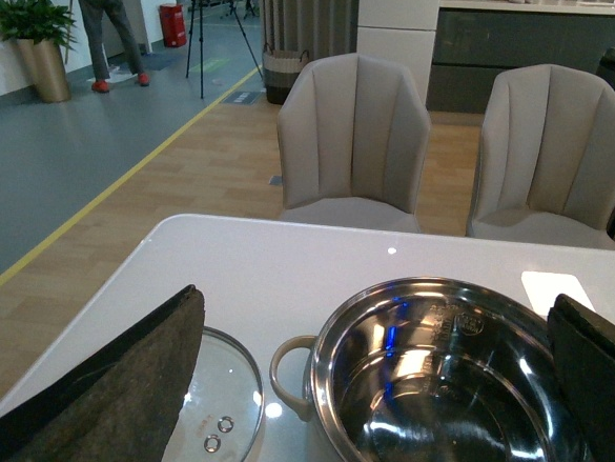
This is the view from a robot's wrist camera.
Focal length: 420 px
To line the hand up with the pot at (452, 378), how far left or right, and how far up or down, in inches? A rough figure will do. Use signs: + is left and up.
-5, -12
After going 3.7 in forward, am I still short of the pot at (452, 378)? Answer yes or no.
yes
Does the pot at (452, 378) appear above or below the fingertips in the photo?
below
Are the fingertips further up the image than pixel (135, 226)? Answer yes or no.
no
